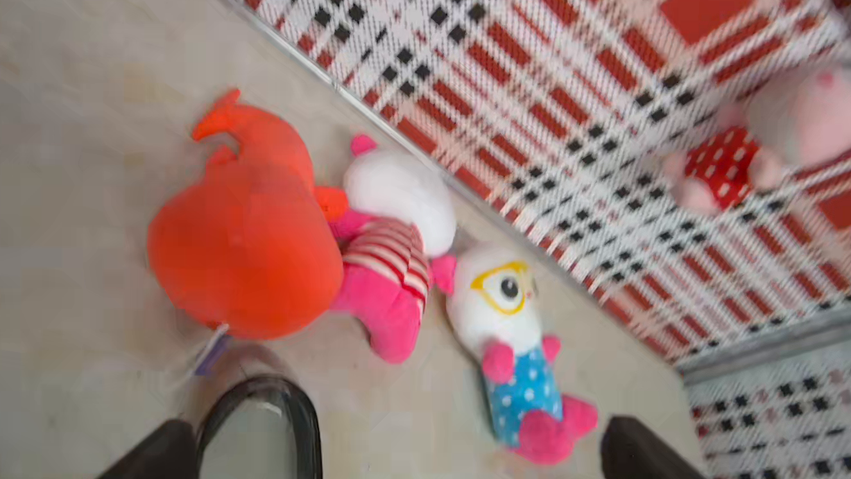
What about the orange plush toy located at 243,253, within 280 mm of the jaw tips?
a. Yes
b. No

a

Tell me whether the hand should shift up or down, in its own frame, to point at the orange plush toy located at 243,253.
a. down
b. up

a

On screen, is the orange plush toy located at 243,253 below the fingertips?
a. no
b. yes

a

